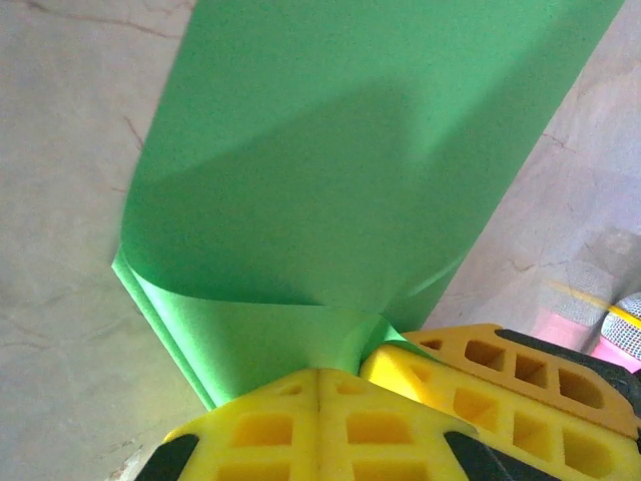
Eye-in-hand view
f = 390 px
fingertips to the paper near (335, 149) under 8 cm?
Yes

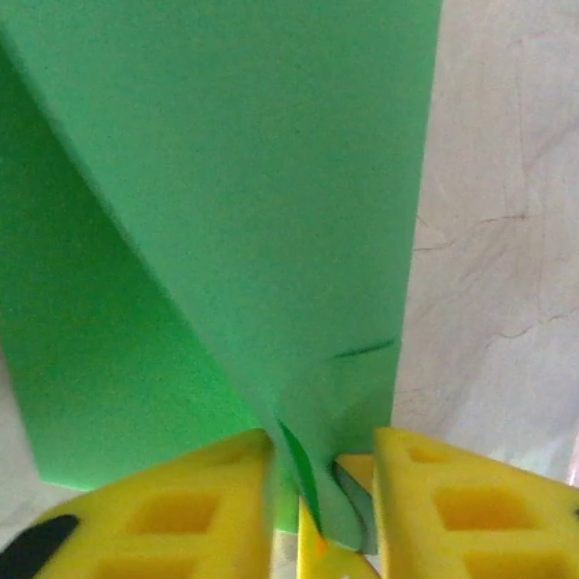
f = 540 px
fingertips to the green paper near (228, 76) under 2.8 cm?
No

